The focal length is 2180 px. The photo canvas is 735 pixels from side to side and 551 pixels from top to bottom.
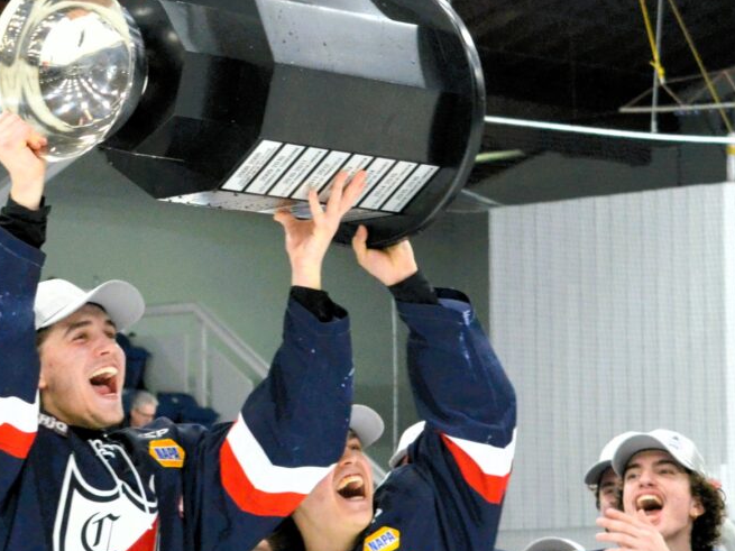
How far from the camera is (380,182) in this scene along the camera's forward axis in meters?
3.52

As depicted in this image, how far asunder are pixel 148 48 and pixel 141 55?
0.03m

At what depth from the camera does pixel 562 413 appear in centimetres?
1364

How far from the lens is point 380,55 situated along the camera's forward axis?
3.42 meters

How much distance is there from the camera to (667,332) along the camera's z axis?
1324cm

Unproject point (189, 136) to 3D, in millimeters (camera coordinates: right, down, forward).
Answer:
(-265, -208, 3241)

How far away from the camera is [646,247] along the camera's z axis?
13.5m

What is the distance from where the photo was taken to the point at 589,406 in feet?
44.3

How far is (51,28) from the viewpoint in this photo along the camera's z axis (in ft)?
10.5

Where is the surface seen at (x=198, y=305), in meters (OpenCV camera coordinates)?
(-1.41, 0.25, 18.07)

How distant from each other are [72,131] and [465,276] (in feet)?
32.0

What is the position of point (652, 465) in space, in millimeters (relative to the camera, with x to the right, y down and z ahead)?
(669, 448, 5209)

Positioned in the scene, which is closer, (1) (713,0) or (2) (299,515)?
(2) (299,515)

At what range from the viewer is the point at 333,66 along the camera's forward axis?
332 centimetres

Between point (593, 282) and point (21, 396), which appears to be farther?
point (593, 282)

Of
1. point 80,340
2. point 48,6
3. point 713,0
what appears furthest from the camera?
point 713,0

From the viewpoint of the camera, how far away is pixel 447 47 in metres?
3.54

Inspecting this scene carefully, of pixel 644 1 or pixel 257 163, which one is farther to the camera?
pixel 644 1

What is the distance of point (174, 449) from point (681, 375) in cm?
957

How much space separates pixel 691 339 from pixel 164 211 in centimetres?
861

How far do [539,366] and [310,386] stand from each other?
1036cm

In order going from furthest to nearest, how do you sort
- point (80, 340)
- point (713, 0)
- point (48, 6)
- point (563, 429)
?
point (713, 0) → point (563, 429) → point (80, 340) → point (48, 6)

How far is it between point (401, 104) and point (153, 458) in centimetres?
77
